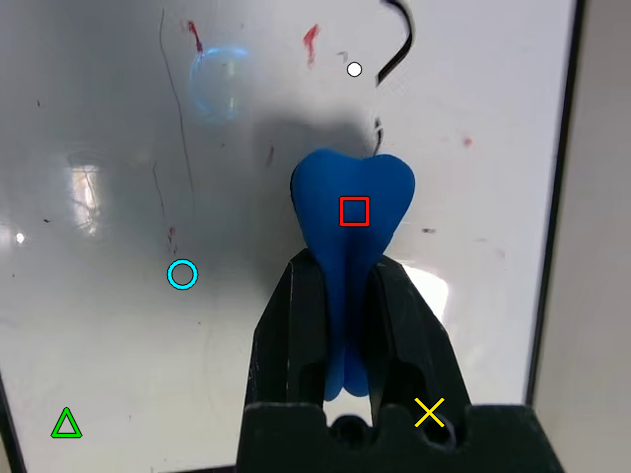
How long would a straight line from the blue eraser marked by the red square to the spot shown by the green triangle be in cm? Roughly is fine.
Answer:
13 cm.
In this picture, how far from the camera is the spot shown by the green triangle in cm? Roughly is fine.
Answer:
14 cm.
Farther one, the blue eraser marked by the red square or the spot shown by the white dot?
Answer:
The spot shown by the white dot.
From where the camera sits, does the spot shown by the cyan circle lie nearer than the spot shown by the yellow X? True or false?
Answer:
False.
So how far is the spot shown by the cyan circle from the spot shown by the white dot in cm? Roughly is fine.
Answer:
10 cm.
